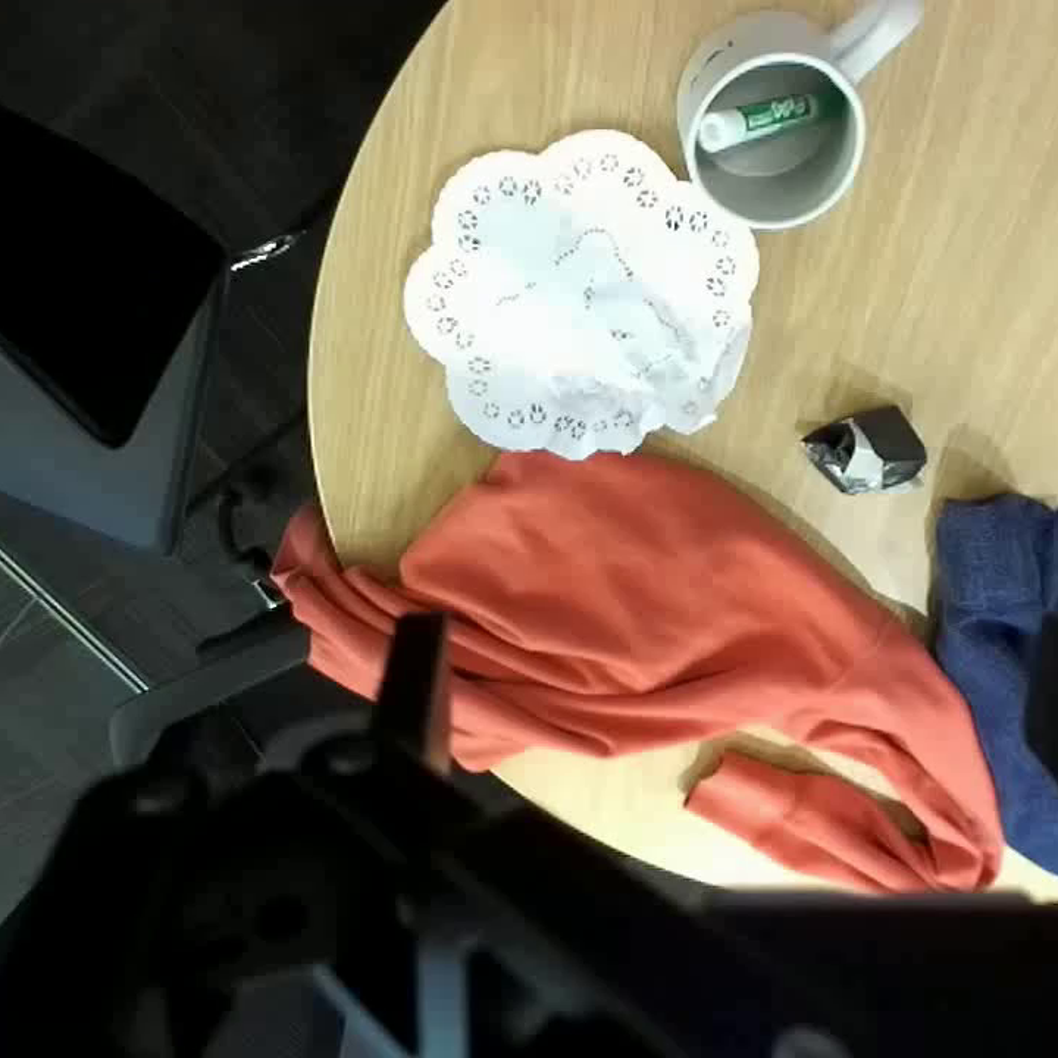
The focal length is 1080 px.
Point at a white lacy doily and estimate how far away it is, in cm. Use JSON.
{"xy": [587, 269], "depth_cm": 68.2}
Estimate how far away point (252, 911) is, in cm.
11.3
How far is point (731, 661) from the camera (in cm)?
78.8
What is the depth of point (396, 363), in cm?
74.5
